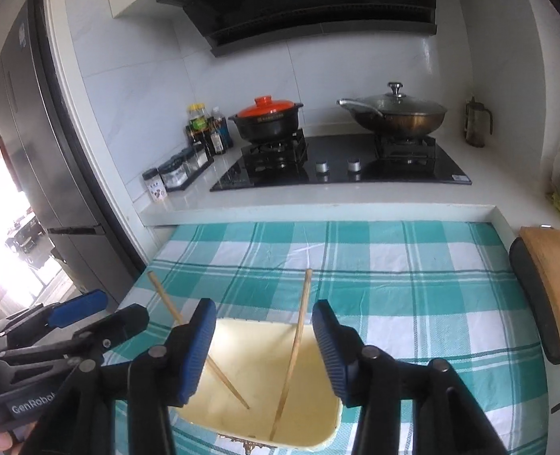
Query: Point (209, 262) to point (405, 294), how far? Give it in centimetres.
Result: 42
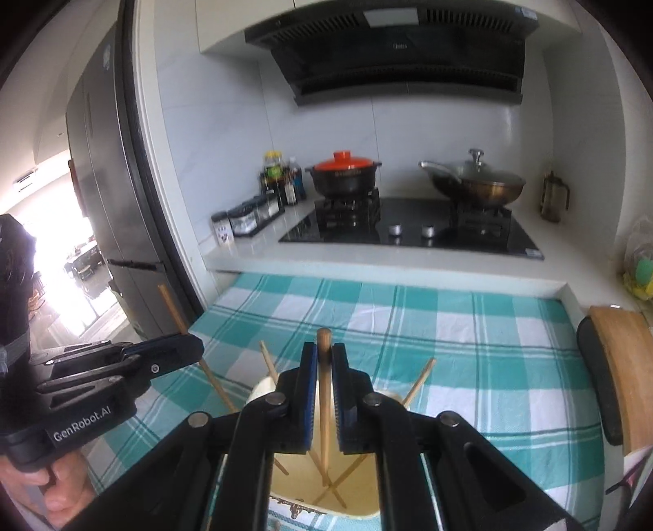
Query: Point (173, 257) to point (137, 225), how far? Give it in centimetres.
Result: 24
